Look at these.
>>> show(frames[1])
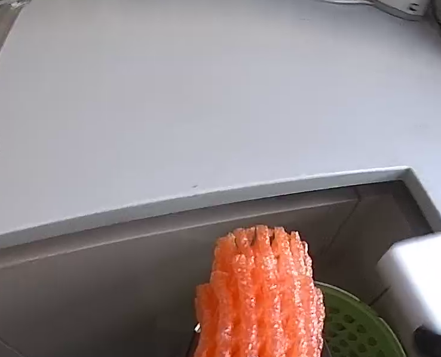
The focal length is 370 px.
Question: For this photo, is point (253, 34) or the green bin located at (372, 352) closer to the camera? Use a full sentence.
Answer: In this photo, of point (253, 34) and the green bin located at (372, 352), the one closer to the camera is the green bin located at (372, 352).

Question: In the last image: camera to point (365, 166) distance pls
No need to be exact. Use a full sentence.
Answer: Relative to the camera, point (365, 166) sits at a depth of 32cm.

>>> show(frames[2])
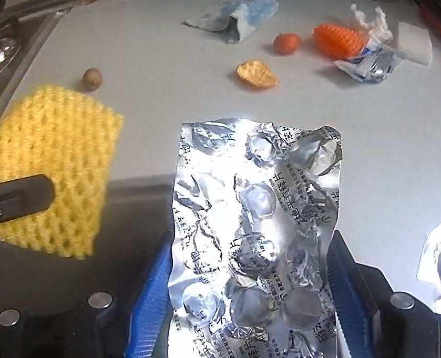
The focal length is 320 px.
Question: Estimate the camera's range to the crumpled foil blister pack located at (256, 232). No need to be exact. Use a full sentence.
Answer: The range from the camera to the crumpled foil blister pack located at (256, 232) is 12cm.

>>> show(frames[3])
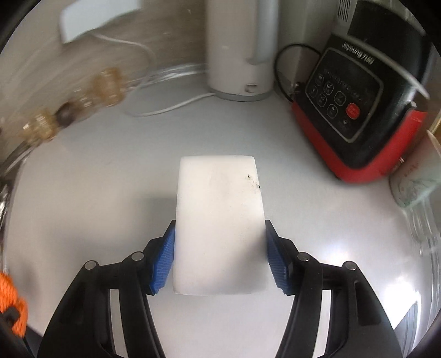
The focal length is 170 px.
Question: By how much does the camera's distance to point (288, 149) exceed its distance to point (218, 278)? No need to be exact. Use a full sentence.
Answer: Measured from the camera, point (288, 149) sits behind point (218, 278) by 15cm.

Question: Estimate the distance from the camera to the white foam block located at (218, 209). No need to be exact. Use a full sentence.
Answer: The depth of the white foam block located at (218, 209) is 11cm.

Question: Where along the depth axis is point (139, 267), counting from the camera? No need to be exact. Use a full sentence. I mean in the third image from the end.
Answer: The photo places point (139, 267) at a depth of 35cm.

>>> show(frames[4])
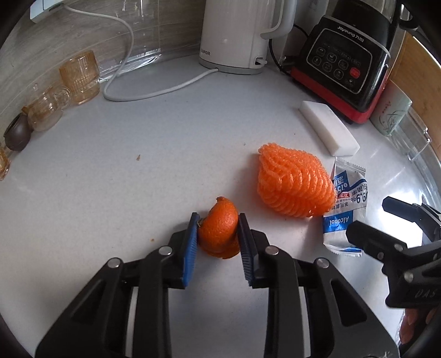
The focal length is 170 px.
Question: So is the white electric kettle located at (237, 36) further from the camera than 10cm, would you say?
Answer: Yes

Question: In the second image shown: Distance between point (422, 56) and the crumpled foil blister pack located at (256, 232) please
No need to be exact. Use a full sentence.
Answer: Measured point to point, point (422, 56) and the crumpled foil blister pack located at (256, 232) are 46cm apart.

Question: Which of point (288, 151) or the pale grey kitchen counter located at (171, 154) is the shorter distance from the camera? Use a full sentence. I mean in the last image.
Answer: Of point (288, 151) and the pale grey kitchen counter located at (171, 154), the camera is closer to point (288, 151).

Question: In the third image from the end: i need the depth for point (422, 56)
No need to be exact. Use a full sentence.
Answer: The distance from the camera to point (422, 56) is 40cm.

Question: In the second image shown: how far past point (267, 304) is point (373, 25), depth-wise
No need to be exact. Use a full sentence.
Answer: Compared with point (267, 304), point (373, 25) is farther from the lens by 32cm.

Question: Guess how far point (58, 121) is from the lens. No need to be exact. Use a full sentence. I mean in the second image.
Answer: Measured from the camera, point (58, 121) is 16cm away.

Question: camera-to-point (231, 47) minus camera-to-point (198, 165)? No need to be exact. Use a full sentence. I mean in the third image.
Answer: The additional distance from the camera to point (231, 47), beyond point (198, 165), is 9cm.

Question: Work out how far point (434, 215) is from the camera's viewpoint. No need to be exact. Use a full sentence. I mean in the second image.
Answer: Along the camera's viewing axis, point (434, 215) is 27cm out.

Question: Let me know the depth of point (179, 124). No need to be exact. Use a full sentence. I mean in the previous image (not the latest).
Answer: Point (179, 124) has a depth from the camera of 28cm.

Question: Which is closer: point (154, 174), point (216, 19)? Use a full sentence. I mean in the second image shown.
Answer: Comparing point (154, 174) and point (216, 19), the smaller distance from the camera belongs to point (154, 174).

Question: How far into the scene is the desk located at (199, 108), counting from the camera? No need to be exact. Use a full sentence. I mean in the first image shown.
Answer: From where the picture was taken, the desk located at (199, 108) is about 35cm away.

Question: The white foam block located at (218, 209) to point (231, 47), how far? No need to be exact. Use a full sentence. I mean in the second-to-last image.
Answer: The real-world distance between the white foam block located at (218, 209) and point (231, 47) is approximately 27cm.

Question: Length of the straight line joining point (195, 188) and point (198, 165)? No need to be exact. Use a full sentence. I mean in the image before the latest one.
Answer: A string stretched from point (195, 188) to point (198, 165) would measure 2cm.

